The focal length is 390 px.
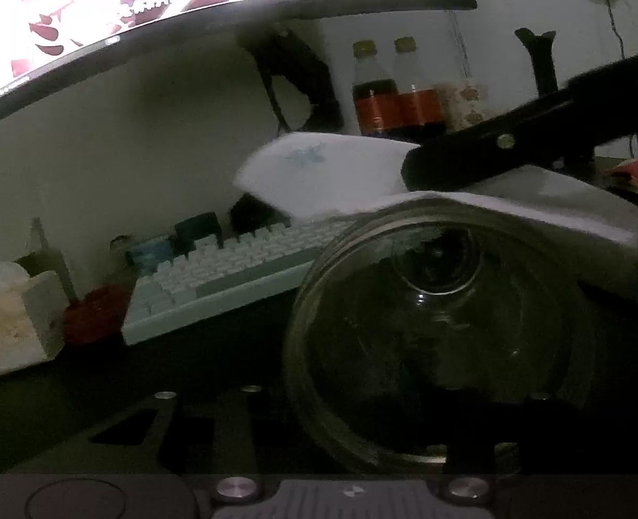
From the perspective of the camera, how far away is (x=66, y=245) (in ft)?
1.80

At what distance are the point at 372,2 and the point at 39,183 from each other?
21.45 inches

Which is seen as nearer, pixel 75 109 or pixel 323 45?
pixel 75 109

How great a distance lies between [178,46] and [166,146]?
6.37 inches

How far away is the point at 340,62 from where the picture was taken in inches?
23.76

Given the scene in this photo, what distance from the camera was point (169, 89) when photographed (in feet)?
1.80

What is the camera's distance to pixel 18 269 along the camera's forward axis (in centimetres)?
34.1

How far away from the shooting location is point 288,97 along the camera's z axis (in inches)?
23.29

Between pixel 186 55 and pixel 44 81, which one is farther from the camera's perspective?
pixel 186 55

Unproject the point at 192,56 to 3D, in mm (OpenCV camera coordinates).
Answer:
(-203, -316, 545)

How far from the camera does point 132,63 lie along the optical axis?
1.712 ft

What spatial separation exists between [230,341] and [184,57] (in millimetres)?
479

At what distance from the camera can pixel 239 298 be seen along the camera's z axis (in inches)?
13.30

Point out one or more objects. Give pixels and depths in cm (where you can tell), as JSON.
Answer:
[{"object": "white keyboard", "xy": [220, 277], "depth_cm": 35.3}, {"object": "white tissue", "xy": [336, 171], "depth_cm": 15.3}, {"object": "clear glass container", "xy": [437, 335]}]

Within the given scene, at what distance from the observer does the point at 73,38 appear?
0.921ft

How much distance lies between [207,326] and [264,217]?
0.30 meters

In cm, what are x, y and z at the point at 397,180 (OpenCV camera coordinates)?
(2.8, -2.9, 14.2)

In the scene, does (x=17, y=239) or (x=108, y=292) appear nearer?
(x=108, y=292)
